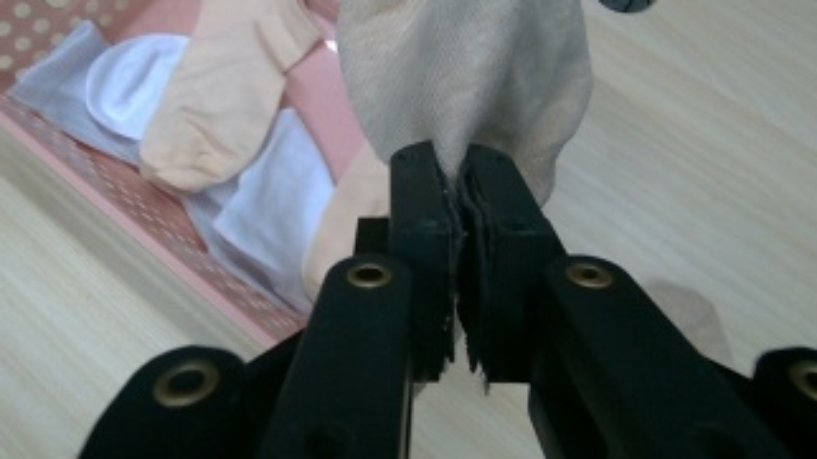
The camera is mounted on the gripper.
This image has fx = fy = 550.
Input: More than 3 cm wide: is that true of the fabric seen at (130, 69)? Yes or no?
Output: yes
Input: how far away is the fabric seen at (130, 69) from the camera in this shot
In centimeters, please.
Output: about 36.0 cm
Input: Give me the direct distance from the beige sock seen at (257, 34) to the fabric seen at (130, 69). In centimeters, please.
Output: about 8.5 cm
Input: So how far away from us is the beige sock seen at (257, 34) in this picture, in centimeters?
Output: about 37.2 cm
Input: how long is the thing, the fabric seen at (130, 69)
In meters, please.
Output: about 0.067 m
